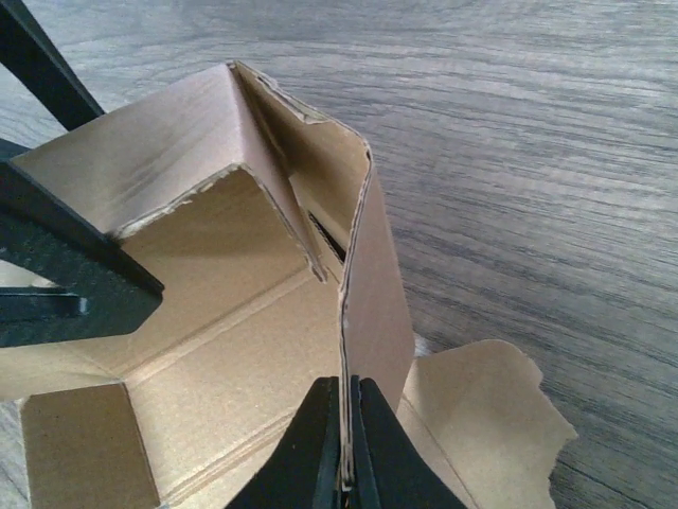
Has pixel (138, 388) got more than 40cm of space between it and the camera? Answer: No.
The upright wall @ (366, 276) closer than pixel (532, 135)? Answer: Yes.
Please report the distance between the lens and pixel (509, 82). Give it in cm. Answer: 19.4cm.
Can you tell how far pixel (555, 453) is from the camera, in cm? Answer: 13.8cm.
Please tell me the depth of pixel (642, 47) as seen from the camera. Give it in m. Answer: 0.176m.
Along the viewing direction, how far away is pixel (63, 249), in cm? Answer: 7.4cm.
